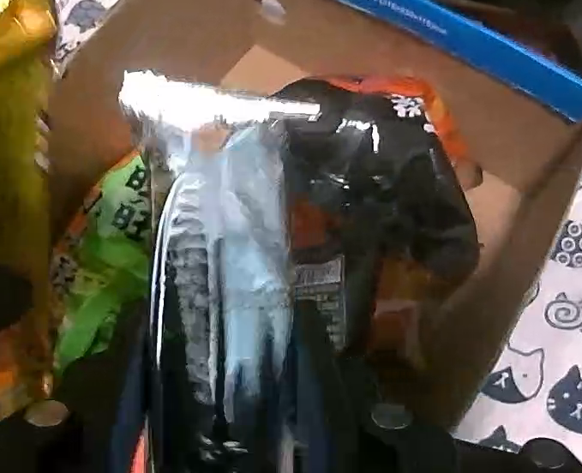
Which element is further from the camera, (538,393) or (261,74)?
(261,74)

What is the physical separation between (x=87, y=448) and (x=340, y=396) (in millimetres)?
43

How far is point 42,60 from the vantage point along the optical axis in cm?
10.0

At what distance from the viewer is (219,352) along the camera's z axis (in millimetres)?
103

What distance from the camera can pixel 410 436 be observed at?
7.9cm

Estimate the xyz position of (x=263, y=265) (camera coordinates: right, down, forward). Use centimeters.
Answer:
(-0.5, 0.6, 10.4)

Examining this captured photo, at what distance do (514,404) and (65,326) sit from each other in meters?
0.230

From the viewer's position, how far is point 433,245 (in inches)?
7.43

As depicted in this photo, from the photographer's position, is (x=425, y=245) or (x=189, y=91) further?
(x=425, y=245)

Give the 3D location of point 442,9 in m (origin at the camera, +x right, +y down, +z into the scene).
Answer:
(0.072, -0.101, 0.219)

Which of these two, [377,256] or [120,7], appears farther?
[120,7]

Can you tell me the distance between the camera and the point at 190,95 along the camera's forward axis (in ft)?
0.362

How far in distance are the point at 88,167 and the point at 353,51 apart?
161 millimetres

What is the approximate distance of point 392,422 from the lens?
3.22 inches

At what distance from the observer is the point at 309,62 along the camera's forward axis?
31.5cm

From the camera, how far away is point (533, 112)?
0.758 feet

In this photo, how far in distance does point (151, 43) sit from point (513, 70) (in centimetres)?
18.9

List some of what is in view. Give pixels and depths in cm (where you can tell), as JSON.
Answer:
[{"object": "silver foil packet", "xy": [219, 316], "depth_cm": 10.3}, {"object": "cardboard box", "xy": [524, 230]}]
